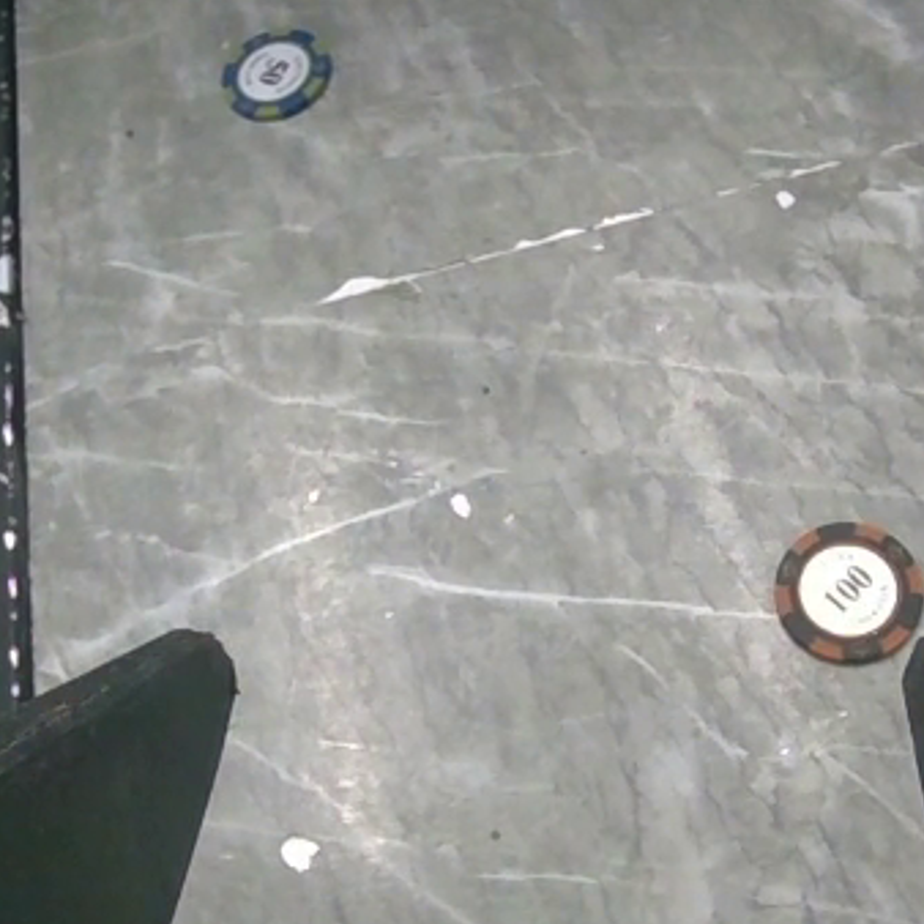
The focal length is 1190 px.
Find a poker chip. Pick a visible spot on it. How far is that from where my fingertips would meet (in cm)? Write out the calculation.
Where the fingertips would meet: at (557, 666), depth ≈ 14.9 cm
Poker chip: at (851, 589), depth ≈ 32.4 cm
Ahead = object depth - fingertip depth = 32.4 - 14.9 = 17.5 cm
Right of the fingertips ≈ 7.3 cm
Down from the fingertips ≈ 0.1 cm
Total distance = sqrt(ahead^2 + right^2 + down^2) = sqrt(17.5^2 + 7.3^2 + 0.1^2) = 19.0 cm
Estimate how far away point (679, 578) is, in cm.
33.3
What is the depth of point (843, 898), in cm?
29.5
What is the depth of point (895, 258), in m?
0.366
